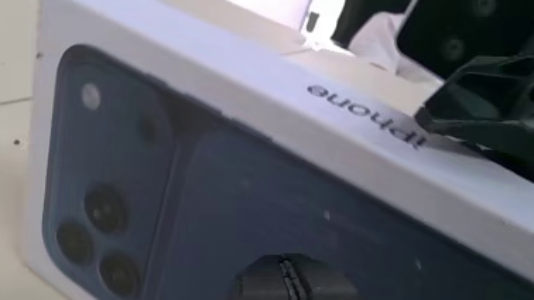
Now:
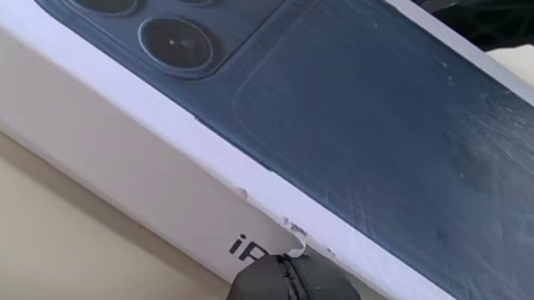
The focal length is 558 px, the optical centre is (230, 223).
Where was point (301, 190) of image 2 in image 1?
hidden
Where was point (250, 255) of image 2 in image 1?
out of view
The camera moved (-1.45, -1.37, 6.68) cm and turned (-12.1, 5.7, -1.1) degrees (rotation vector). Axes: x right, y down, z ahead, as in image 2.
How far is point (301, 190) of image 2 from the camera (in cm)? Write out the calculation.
In image 1: hidden, so can't triangulate
Estimated depth: about 10.4 cm
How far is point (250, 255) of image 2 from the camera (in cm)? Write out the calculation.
In image 1: out of view, so can't triangulate
Estimated depth: about 10.9 cm
